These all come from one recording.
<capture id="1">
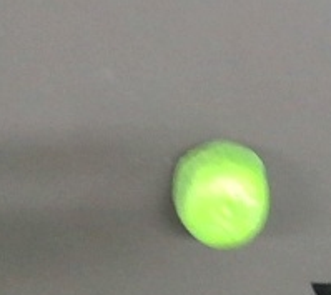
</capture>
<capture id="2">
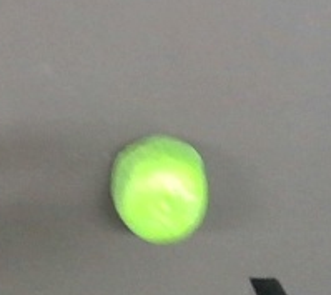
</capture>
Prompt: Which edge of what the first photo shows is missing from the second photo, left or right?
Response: Left

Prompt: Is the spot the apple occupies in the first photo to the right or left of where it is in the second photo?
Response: Right

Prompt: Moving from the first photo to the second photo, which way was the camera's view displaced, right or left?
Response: Right

